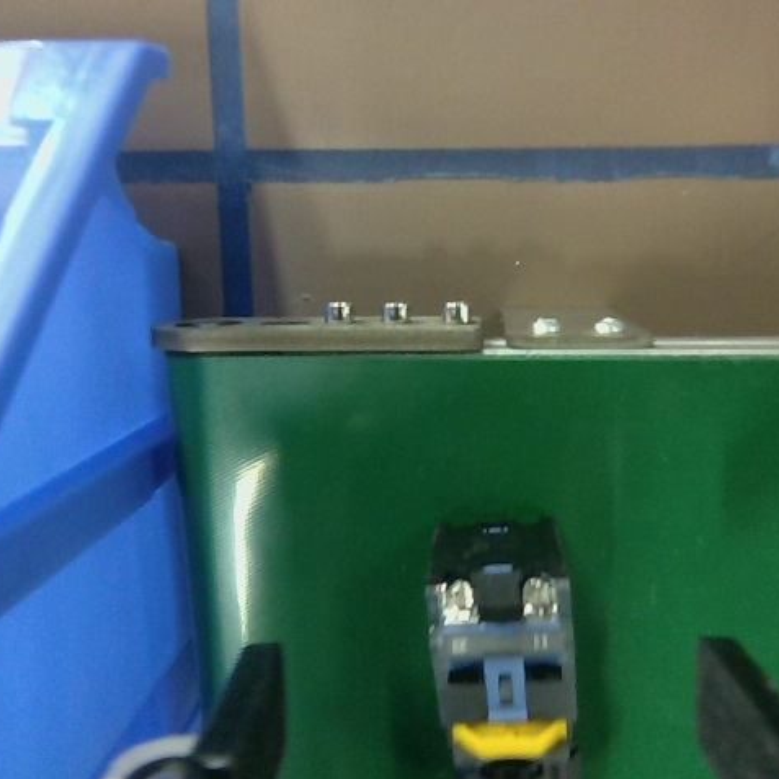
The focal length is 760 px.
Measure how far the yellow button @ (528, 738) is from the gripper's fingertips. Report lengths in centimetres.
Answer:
The distance from the fingertips to the yellow button @ (528, 738) is 3.4 cm.
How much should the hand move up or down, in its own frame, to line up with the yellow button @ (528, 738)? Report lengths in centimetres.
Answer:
The up/down offset of the yellow button @ (528, 738) from the tool axis, in the end effector's frame, is 2.6 cm down.
